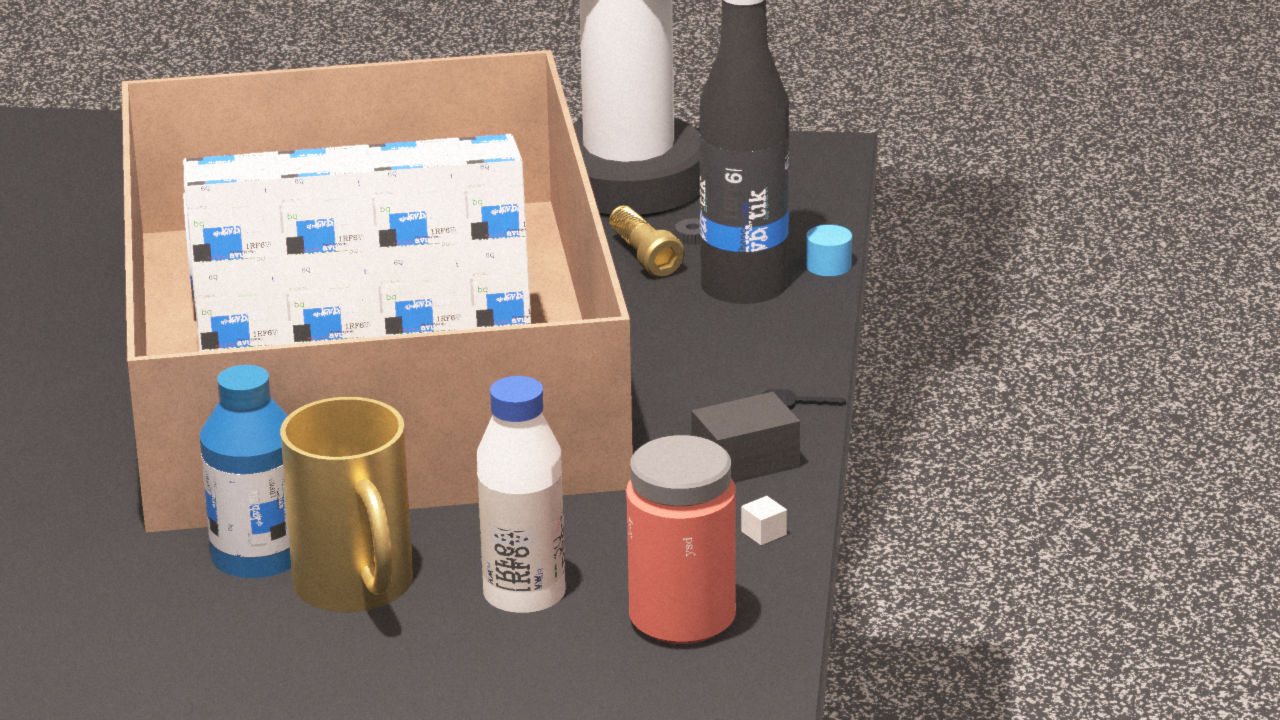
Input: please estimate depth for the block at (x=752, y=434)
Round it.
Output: 2.1 metres
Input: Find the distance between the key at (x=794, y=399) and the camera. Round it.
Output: 2.2 metres
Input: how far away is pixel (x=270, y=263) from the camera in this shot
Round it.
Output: 2.1 metres
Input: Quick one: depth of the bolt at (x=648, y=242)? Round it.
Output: 2.3 metres
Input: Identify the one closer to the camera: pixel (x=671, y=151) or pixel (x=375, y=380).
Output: pixel (x=375, y=380)
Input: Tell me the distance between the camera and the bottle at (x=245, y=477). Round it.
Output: 2.0 metres
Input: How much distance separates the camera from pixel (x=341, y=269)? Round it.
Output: 2.1 metres
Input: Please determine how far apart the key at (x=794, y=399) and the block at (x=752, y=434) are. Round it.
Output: 0.1 metres
